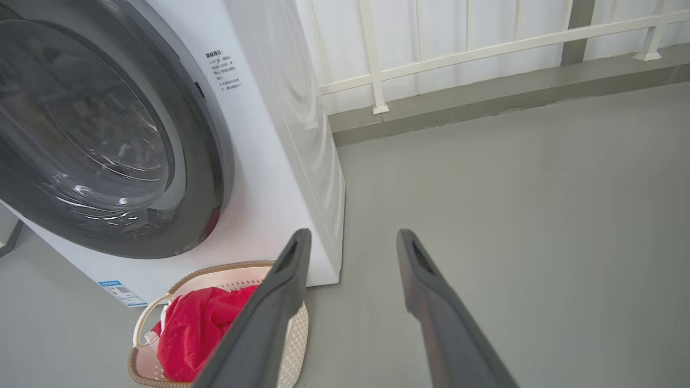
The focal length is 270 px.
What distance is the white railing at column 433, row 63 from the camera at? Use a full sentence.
The range from the camera to the white railing at column 433, row 63 is 118.3 cm.

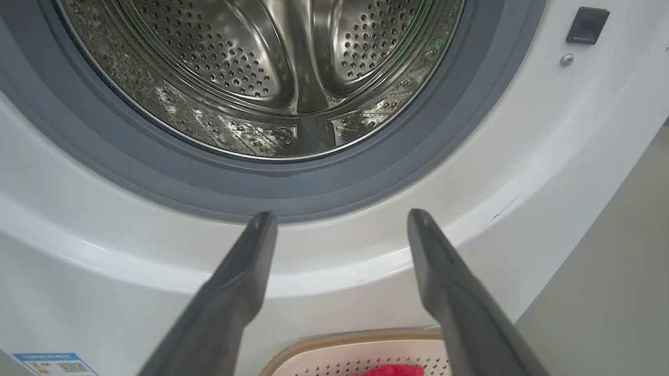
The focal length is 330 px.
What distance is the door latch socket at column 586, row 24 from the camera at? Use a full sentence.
The range from the camera to the door latch socket at column 586, row 24 is 19.5 cm.

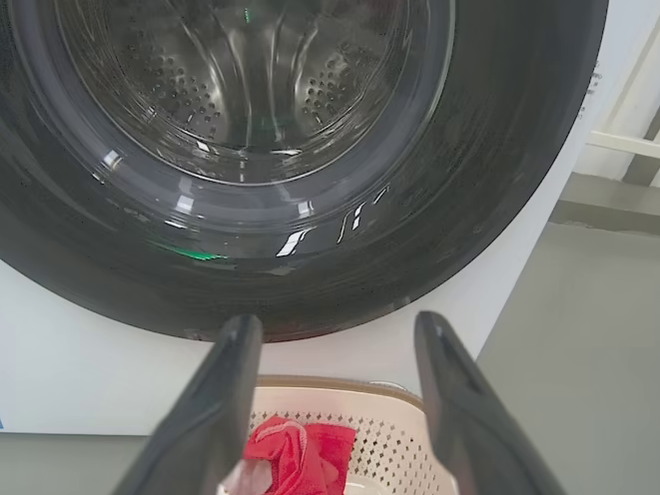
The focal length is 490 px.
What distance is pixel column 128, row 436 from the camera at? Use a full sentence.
The range from the camera to pixel column 128, row 436 is 56.2 cm.

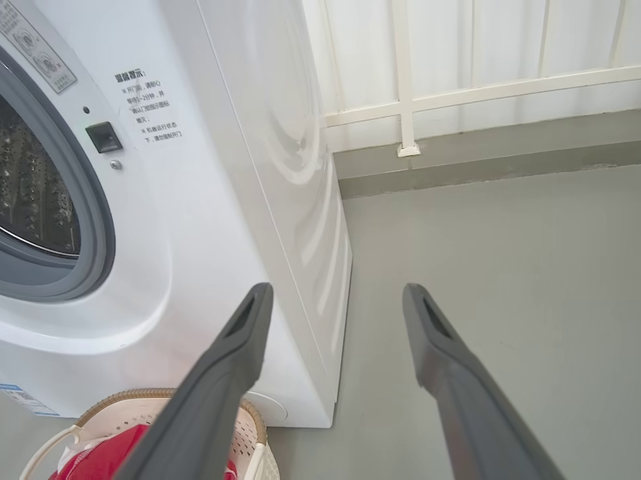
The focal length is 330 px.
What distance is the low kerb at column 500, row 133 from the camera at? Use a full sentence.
The range from the camera to the low kerb at column 500, row 133 is 117.4 cm.

